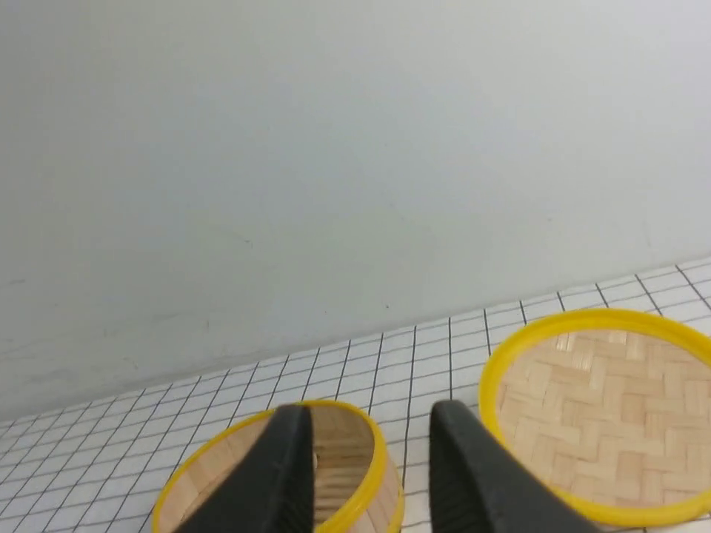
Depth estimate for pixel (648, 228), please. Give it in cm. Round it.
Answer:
83 cm.
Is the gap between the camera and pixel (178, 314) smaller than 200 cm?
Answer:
Yes.
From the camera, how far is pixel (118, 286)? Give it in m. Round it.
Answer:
0.98 m.
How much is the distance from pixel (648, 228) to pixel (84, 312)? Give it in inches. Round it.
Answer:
31 in.
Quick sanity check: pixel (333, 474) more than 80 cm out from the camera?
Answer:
No.
